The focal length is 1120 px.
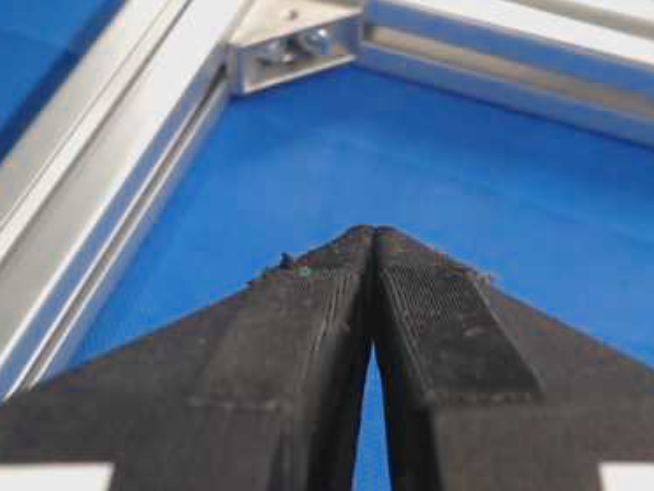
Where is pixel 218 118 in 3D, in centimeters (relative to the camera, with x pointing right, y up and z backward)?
(-3.0, 3.5, -30.7)

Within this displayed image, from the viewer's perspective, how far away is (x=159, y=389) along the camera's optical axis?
82 mm

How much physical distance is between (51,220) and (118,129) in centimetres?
3.2

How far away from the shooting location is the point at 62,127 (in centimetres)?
26.2

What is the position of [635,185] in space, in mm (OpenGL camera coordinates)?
(84, 16, -301)

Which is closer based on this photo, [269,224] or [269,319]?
[269,319]

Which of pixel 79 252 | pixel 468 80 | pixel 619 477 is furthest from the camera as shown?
pixel 468 80

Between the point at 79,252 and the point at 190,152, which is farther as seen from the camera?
the point at 190,152

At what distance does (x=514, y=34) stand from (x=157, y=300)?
0.388ft

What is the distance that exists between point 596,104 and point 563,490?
25.0 cm

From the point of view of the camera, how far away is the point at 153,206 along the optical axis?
0.275m

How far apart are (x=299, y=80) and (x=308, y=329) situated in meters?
0.226

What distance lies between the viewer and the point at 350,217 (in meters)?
0.288

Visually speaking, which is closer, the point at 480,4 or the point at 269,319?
the point at 269,319

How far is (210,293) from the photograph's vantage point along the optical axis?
10.63 inches

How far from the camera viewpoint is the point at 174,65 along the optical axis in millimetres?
281

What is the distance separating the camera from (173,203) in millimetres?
287

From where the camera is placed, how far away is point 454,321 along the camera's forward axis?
0.101 m

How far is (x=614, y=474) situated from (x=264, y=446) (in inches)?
0.87

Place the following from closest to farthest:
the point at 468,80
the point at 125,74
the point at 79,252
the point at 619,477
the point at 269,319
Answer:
1. the point at 619,477
2. the point at 269,319
3. the point at 79,252
4. the point at 125,74
5. the point at 468,80

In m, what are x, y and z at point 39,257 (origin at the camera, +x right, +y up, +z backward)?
(-0.060, -0.003, -0.237)

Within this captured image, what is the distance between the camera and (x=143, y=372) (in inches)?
3.37
